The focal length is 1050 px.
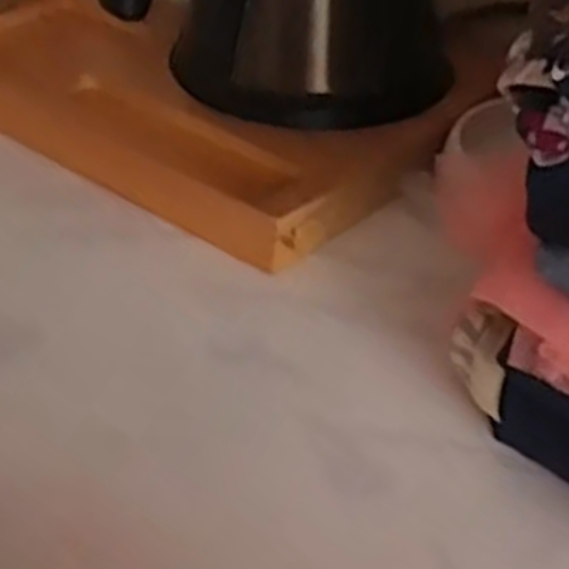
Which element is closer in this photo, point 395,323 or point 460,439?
point 460,439

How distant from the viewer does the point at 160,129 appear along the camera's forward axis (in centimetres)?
61.2

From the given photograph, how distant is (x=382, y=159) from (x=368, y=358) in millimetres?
146

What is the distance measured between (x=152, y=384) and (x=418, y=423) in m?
0.106

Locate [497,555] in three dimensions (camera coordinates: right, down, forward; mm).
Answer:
(76, 96, 366)

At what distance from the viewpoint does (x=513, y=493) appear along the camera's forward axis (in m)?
0.389

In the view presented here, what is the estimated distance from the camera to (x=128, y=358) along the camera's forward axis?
43.0cm

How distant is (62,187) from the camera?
521 mm

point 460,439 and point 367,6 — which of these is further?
point 367,6

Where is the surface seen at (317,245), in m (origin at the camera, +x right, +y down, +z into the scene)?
(0.016, -0.018, 0.497)

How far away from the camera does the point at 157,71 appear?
1.965 ft

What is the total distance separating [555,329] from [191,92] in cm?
30.9

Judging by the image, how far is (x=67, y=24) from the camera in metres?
0.648

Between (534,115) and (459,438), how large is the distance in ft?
0.559

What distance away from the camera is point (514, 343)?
35.0cm

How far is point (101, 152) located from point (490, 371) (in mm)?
346

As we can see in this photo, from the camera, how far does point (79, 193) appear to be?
0.520 meters

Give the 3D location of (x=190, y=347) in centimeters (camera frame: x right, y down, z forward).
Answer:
(-3.9, 2.6, 43.8)

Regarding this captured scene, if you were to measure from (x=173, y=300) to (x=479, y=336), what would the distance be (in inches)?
5.76

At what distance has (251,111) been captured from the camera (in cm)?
57.0

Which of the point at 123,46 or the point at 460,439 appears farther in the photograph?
the point at 123,46

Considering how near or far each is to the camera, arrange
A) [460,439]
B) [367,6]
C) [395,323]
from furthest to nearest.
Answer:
[367,6], [395,323], [460,439]

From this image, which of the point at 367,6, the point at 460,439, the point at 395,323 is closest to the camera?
the point at 460,439
